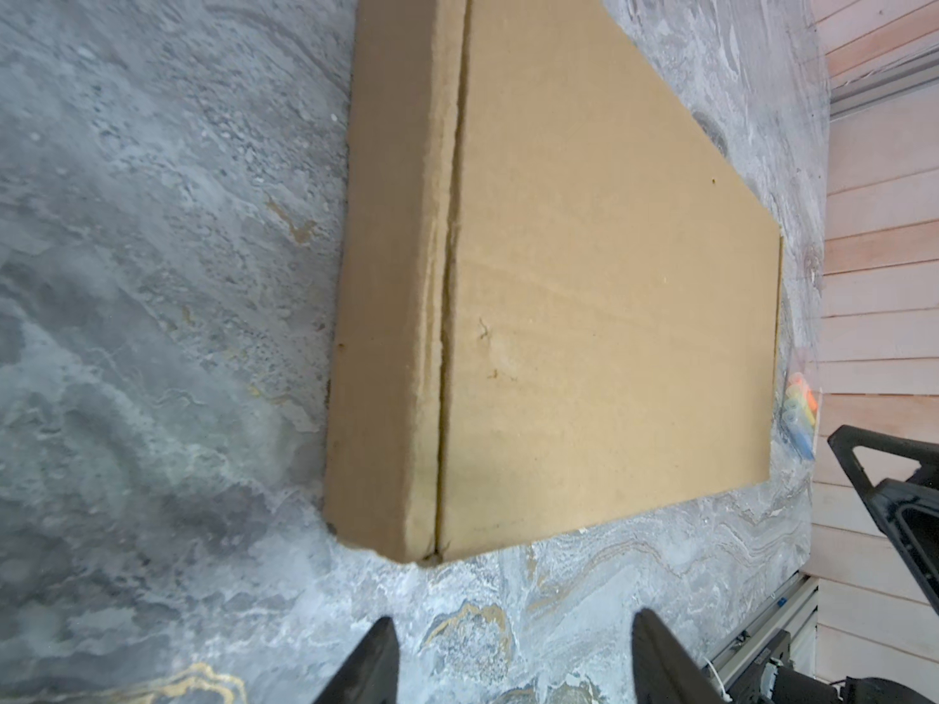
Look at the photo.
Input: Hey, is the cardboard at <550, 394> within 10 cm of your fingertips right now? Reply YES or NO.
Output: YES
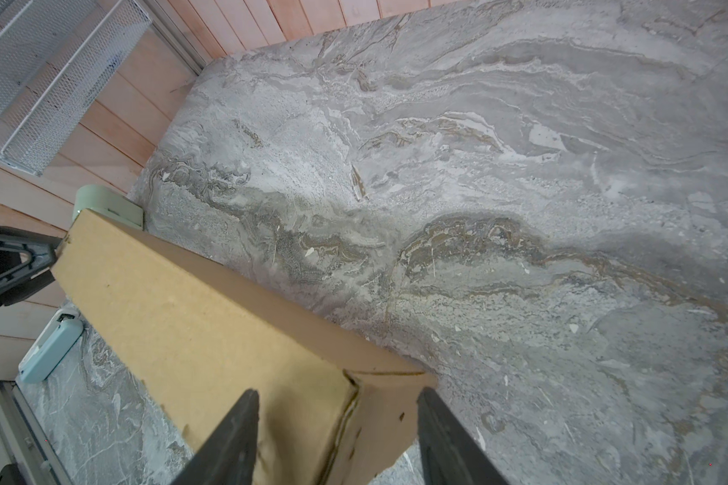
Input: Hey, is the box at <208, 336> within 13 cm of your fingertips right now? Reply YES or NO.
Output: YES
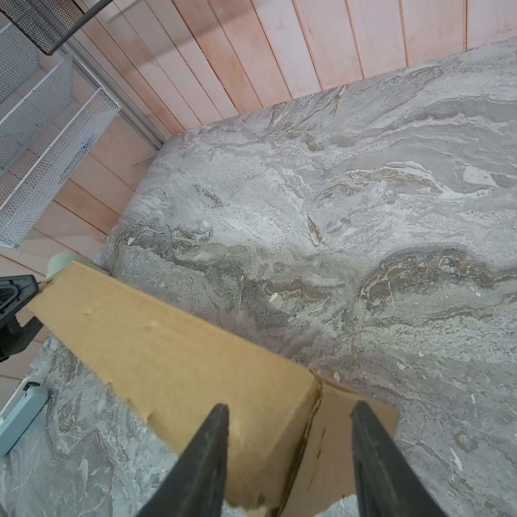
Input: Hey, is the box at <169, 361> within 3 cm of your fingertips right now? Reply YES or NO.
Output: NO
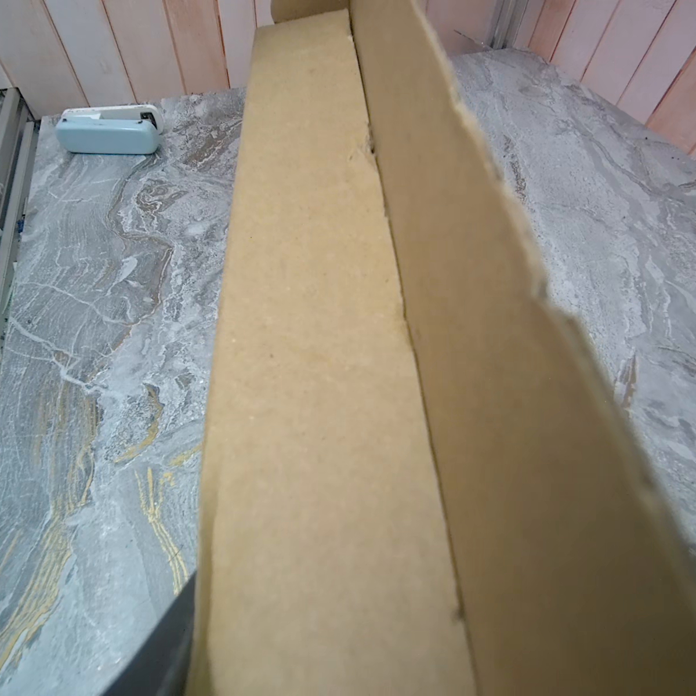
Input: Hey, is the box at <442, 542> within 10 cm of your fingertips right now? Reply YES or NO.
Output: YES
